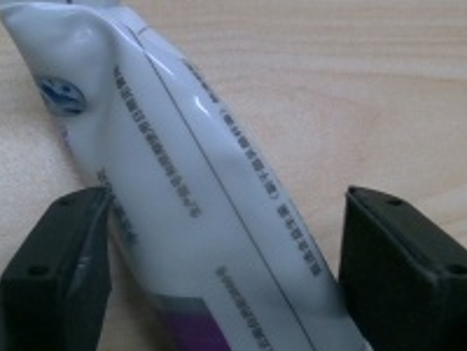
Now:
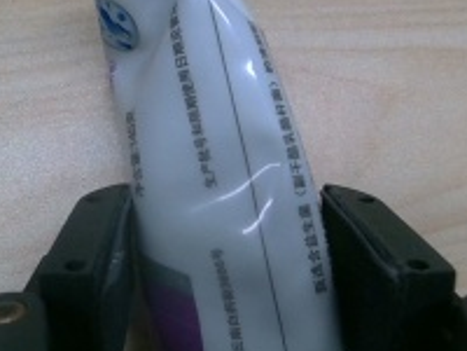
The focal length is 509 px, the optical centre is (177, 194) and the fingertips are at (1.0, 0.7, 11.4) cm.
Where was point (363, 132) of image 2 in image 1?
[352, 145]
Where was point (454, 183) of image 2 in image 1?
[427, 192]
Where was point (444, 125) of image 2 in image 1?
[419, 141]
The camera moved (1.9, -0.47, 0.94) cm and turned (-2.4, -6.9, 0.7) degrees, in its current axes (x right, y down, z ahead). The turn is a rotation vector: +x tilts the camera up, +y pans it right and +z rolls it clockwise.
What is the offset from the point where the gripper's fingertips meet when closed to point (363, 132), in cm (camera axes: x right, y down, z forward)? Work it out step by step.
Same point in image 1: (352, 145)
Lens distortion: small
Corrected for the turn = (352, 145) rotated by (2.4, 6.9, -0.7) degrees = (424, 118)
Shift in x = 424 − 363 = 61 px
Pixels from centre = 424 − 177 = 247 px
Depth = (focal length × move right − pixels from centre × move ahead) ÷ shift = (509 × 1.9 − 247 × 0.94) ÷ 61 = (967.1 − 232.18) ÷ 61 = 734.92 ÷ 61 = 12.0 cm
Right of the camera = (x − centre x) × depth ÷ focal length = (363 − 177) × 12.0 ÷ 509 = 4.4 cm
Down from the camera = (y − centre y) × depth ÷ focal length = (132 − 194) × 12.0 ÷ 509 = -1.5 cm
From the fingertips = (right, down, depth) − fingertips = (4.4, -1.5, 12.0) − (1.0, 0.7, 11.4) = (3.4, -2.2, 0.6) cm
Would the fingertips close on that exact spot? no
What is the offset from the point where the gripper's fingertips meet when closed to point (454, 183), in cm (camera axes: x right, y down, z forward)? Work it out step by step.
Same point in image 1: (427, 192)
Lens distortion: small
Corrected for the turn = (427, 192) rotated by (2.4, 6.9, -0.7) degrees = (508, 166)
Shift in x = 508 − 454 = 54 px
Pixels from centre = 508 − 177 = 331 px
Depth = (focal length × move right − pixels from centre × move ahead) ÷ shift = (509 × 1.9 − 331 × 0.94) ÷ 54 = (967.1 − 311.14) ÷ 54 = 655.96 ÷ 54 = 12.1 cm
Right of the camera = (x − centre x) × depth ÷ focal length = (454 − 177) × 12.1 ÷ 509 = 6.6 cm
Down from the camera = (y − centre y) × depth ÷ focal length = (183 − 194) × 12.1 ÷ 509 = -0.3 cm
From the fingertips = (right, down, depth) − fingertips = (6.6, -0.3, 12.1) − (1.0, 0.7, 11.4) = (5.6, -1.0, 0.7) cm
Would the fingertips close on that exact spot? no
